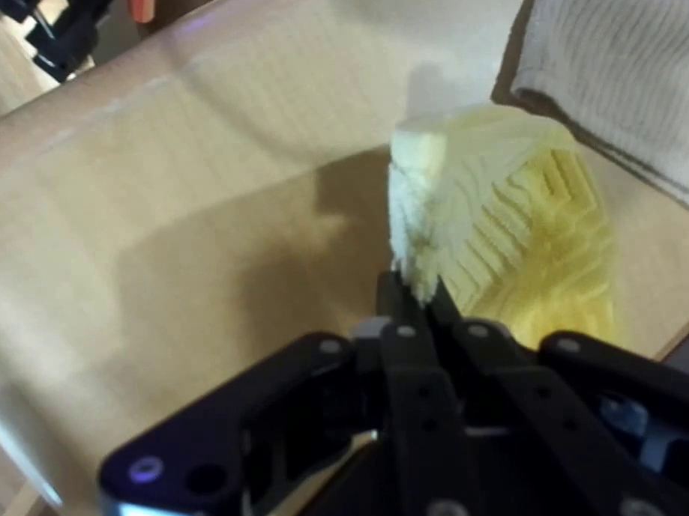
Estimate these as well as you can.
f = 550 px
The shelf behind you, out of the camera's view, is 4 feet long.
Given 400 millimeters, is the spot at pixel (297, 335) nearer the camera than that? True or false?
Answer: True
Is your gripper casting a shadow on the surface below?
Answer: Yes, a dark shadow falls across the surface beside the gripper.
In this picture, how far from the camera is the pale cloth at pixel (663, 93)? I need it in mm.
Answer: About 316 millimeters from the camera.
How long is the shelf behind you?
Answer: 4 feet
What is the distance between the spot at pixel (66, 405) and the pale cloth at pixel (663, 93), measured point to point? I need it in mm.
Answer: Somewhere around 352 millimeters.
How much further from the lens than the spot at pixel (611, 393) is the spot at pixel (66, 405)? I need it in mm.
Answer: The spot at pixel (66, 405) is farther by 138 millimeters.
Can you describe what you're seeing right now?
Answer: A black gripper reaches down to a soft, ridged yellow item on a pale wood-coloured surface, with a ribbed, light-coloured cloth near the top right corner.
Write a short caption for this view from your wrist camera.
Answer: Black gripper at a soft yellow item
